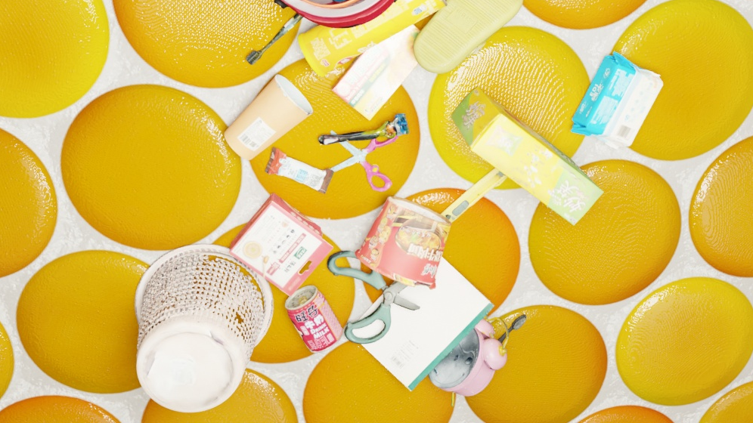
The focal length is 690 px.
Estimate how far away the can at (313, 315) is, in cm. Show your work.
Opposite edges: (297, 289), (330, 346)
Physical span across the line of sight: about 10.9 cm
Span in pixels = sqrt((330 - 297)^2 + (346 - 289)^2) = 66 px
Distance from the camera = focal length * physical span / span in pixels = 690 * 10.9 / 66 = 114.0 cm
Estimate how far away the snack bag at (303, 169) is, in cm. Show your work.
Opposite edges: (269, 159), (329, 183)
Physical span across the line of sight: about 10.2 cm
Span in pixels = sqrt((329 - 269)^2 + (183 - 159)^2) = 65 px
Distance from the camera = focal length * physical span / span in pixels = 690 * 10.2 / 65 = 108.3 cm
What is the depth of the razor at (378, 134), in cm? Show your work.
Opposite edges: (320, 144), (407, 120)
Physical span across the line of sight: about 13.9 cm
Span in pixels = sqrt((407 - 320)^2 + (144 - 120)^2) = 90 px
Distance from the camera = focal length * physical span / span in pixels = 690 * 13.9 / 90 = 106.6 cm
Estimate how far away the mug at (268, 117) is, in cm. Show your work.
Opposite edges: (235, 152), (298, 89)
Physical span across the line of sight: about 13.5 cm
Span in pixels = sqrt((298 - 235)^2 + (152 - 89)^2) = 89 px
Distance from the camera = focal length * physical span / span in pixels = 690 * 13.5 / 89 = 104.7 cm
